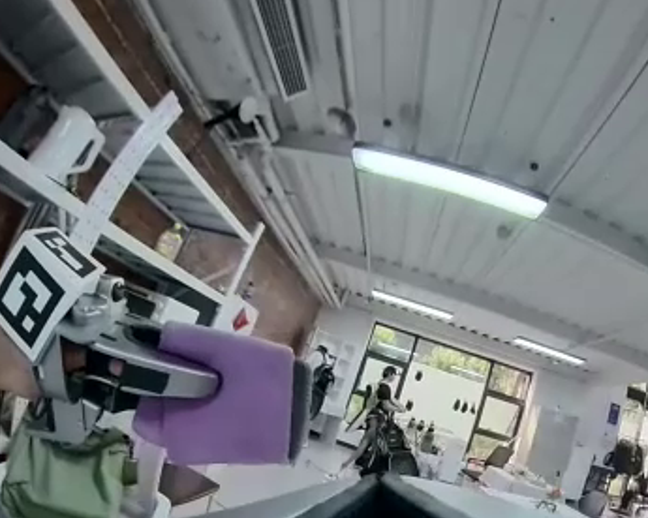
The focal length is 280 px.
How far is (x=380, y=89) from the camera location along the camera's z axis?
171.6cm

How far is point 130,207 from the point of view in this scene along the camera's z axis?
172.7cm

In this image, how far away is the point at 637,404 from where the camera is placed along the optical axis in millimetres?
2723

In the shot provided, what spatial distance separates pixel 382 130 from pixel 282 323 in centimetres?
302.4

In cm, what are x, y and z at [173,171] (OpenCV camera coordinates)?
(-75.1, -45.6, 142.2)

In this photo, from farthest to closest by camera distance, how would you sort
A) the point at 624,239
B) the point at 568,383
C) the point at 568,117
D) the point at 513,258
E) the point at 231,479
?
the point at 568,383 → the point at 513,258 → the point at 231,479 → the point at 624,239 → the point at 568,117

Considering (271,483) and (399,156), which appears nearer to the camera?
(399,156)

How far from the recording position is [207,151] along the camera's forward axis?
7.353 feet

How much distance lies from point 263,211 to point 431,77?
1866 mm

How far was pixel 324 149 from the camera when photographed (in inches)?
85.16

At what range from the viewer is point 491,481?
80.84 inches

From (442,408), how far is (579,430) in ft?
8.77

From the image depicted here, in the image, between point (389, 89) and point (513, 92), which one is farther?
point (389, 89)

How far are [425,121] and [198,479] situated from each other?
8.358 feet

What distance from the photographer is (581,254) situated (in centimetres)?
189.6

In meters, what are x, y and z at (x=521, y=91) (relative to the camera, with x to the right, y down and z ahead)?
(0.983, -0.978, 1.267)

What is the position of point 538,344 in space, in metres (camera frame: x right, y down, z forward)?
(2.950, 1.055, 3.084)

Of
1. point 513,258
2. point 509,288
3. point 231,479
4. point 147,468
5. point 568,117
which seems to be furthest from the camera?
point 509,288

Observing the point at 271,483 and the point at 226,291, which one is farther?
the point at 271,483

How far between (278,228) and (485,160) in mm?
2076

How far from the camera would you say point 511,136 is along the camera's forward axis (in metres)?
1.51

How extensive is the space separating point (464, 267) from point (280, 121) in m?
2.39

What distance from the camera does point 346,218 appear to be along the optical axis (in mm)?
3269
